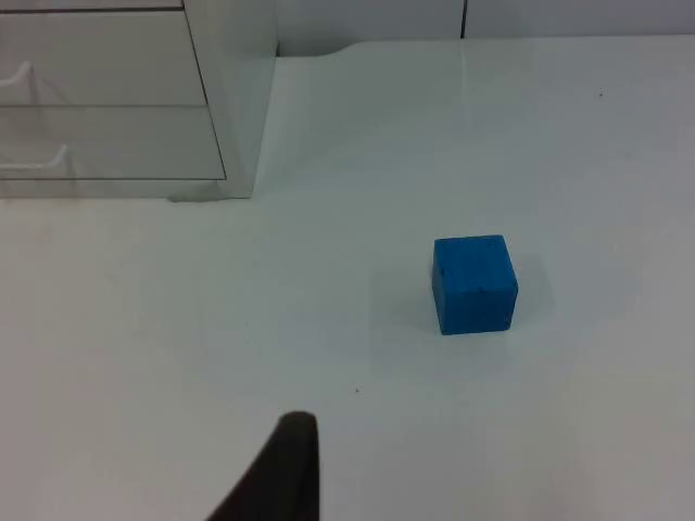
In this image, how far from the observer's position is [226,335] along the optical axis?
1.577ft

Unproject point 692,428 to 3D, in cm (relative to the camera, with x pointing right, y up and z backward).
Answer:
(21.7, -9.3, -41.9)

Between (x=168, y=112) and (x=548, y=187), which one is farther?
(x=548, y=187)

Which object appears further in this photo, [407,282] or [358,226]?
[358,226]

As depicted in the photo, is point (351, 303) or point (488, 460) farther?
point (351, 303)

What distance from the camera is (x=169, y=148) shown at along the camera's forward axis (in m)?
0.532

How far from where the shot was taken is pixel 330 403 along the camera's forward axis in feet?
1.449

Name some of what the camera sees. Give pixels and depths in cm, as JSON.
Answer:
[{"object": "single blue block", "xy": [475, 282], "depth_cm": 43.6}]

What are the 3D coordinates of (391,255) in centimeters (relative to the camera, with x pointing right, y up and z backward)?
(3.6, 1.9, -52.1)

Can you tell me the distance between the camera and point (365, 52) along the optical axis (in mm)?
701

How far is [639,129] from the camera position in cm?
60.1

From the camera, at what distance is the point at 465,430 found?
425 mm

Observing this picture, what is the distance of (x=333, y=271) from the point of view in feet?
1.686

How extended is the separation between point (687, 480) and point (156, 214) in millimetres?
436

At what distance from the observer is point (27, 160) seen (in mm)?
546

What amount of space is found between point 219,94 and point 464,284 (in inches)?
9.00

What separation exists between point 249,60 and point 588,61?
0.344 metres

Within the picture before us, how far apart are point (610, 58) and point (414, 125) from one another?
0.733 ft
